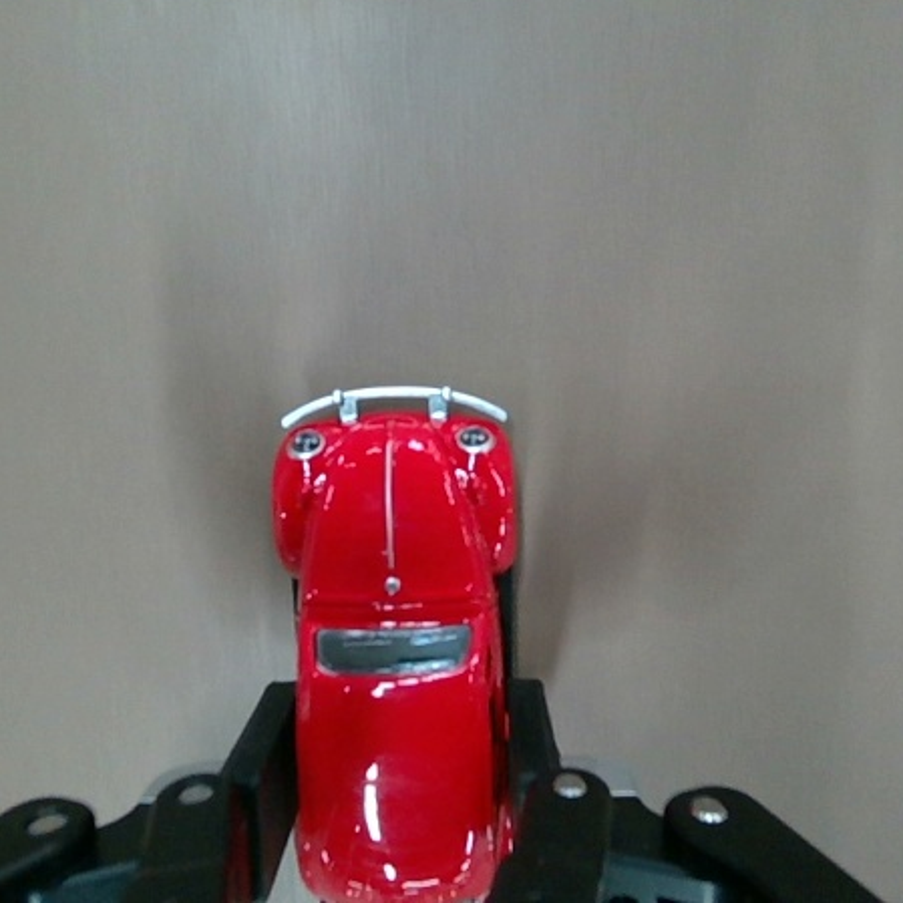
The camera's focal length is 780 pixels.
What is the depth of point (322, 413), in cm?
15.6
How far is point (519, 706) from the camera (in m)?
0.145
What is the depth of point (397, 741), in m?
0.127
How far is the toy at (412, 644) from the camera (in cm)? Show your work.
Physical size ≈ 3.4 cm
Endpoints: (298, 644), (501, 644)
Size in the image = 501 - 298 = 203 px
Depth = focal length · physical size / size in the image = 780 · 3.4 / 203 = 13.1 cm
